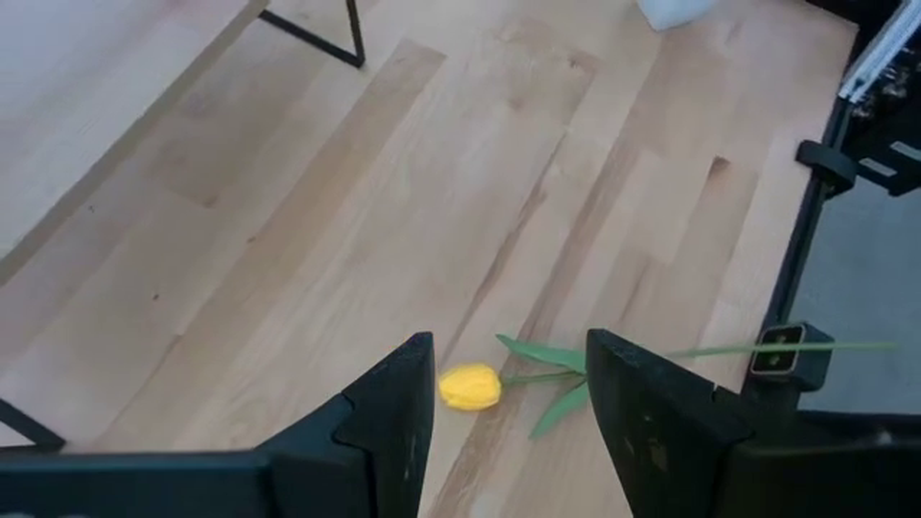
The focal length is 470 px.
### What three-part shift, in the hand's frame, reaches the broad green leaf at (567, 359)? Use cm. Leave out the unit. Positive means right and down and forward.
[+7.3, +14.7, +23.4]

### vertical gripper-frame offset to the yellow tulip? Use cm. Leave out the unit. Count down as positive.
+14.3

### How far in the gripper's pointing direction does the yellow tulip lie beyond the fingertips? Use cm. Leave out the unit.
19.4

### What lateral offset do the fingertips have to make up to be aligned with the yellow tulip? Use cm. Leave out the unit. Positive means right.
-0.8

